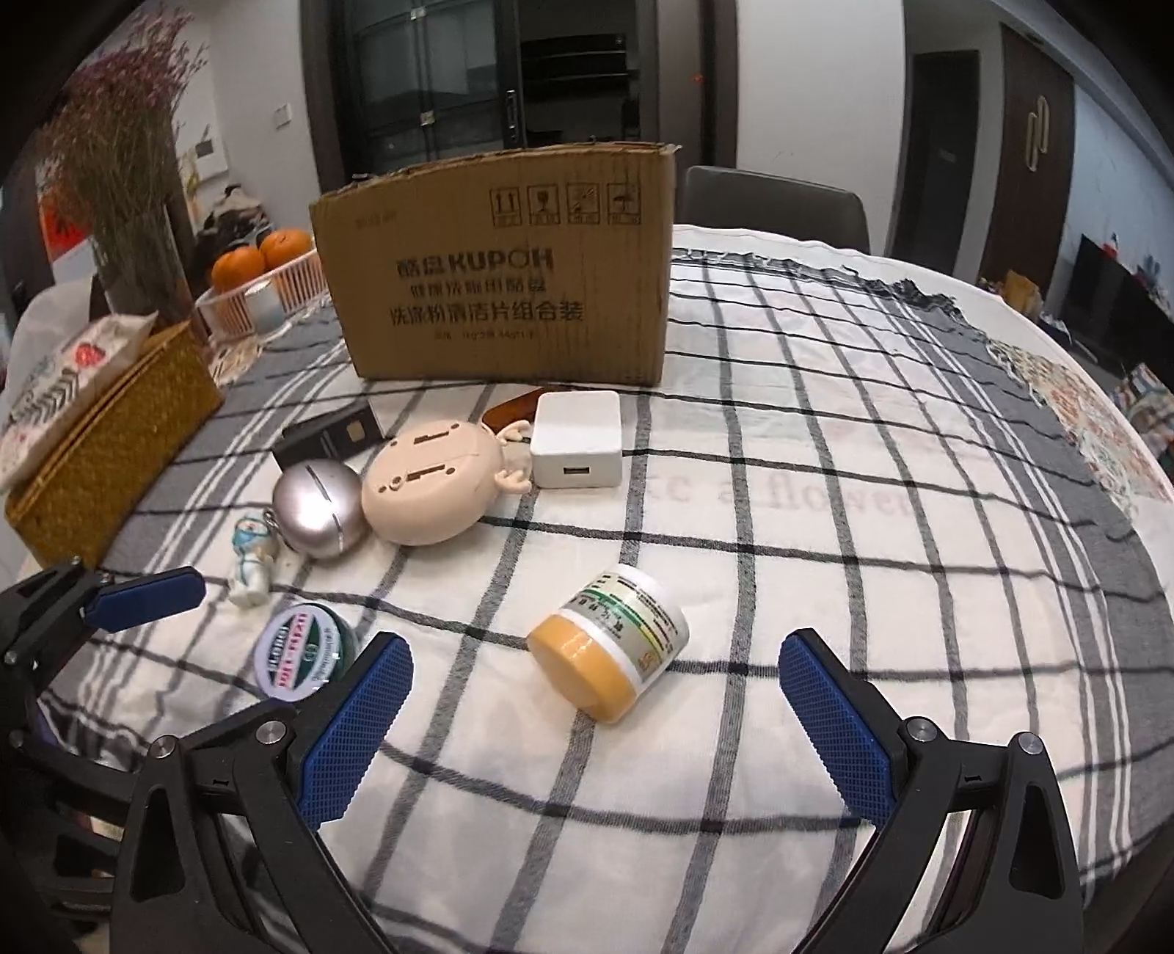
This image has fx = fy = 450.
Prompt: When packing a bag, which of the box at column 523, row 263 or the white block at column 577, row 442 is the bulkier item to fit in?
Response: the box

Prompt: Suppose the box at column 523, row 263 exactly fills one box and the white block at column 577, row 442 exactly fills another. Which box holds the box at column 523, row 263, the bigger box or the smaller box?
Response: the bigger box

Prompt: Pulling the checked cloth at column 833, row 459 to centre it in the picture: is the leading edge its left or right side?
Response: left

